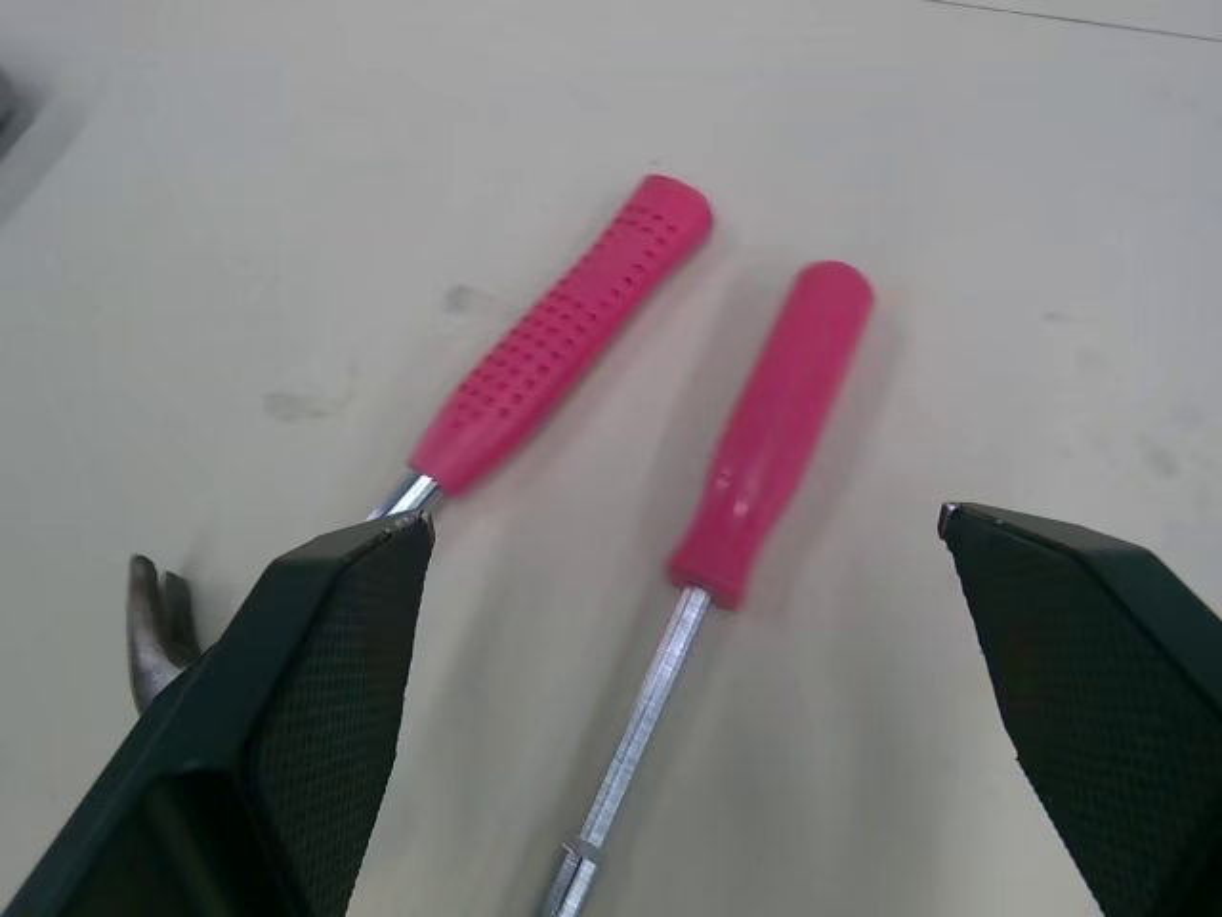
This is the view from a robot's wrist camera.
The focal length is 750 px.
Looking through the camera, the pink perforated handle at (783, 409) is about 6in away.
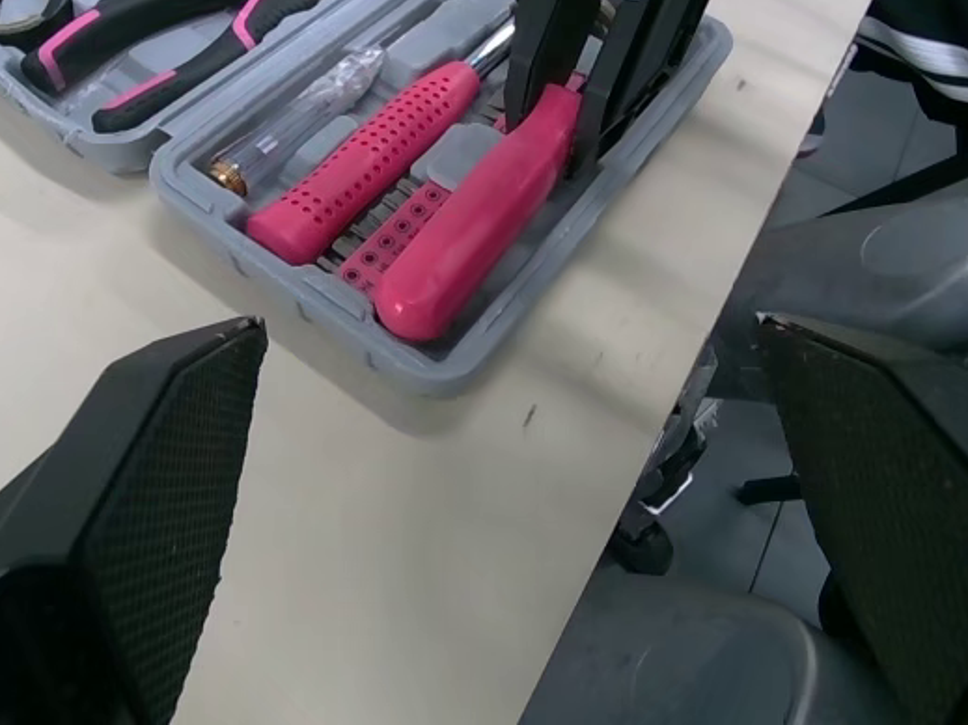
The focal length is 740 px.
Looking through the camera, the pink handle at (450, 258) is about 8in away.
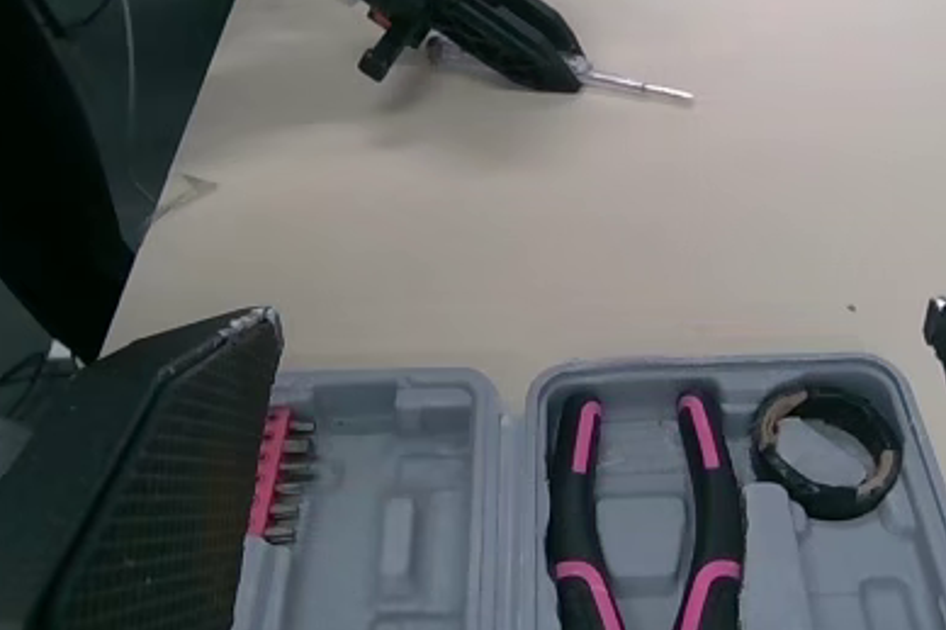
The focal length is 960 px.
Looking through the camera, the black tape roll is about 11in away.
